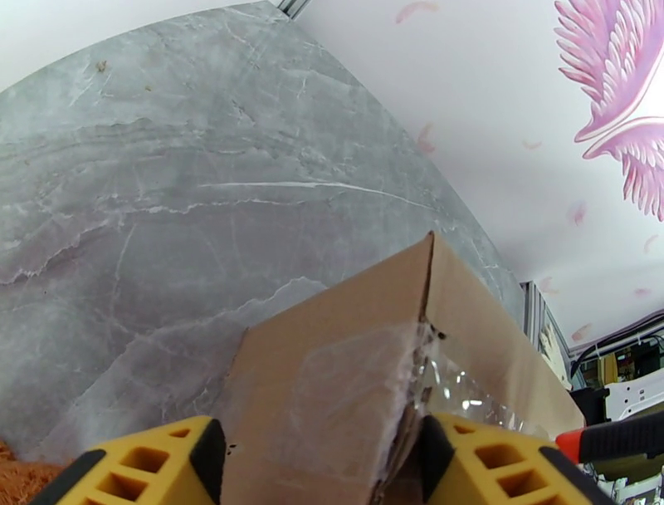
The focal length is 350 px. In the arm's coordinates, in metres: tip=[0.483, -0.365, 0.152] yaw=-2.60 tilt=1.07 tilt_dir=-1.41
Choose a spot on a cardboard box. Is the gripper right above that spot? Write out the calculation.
Cardboard box: pixel (332, 373)
Going straight down, the gripper lands at: (199, 420)
Offset right in the image ≈ 0.015 m
Offset up in the image ≈ 0.021 m
Image right, in the arm's axes = (cos(yaw), sin(yaw)) = (cos(-2.60), sin(-2.60)) = (-0.857, -0.516)
Image up, in the arm's axes = (-sin(yaw), cos(yaw)) = (0.516, -0.857)
Move = offset right · image right + offset up · image up = 0.015 · (-0.857, -0.516) + 0.021 · (0.516, -0.857) = (-0.002, -0.026) m
Goal = tip + move = (0.483, -0.365) + (-0.002, -0.026) = (0.481, -0.391) m
Distance to move = √((-0.002)² + (-0.026)²) = 0.026 m
Lined up (within 0.02 m)? 0.026 ≥ 0.02, so no
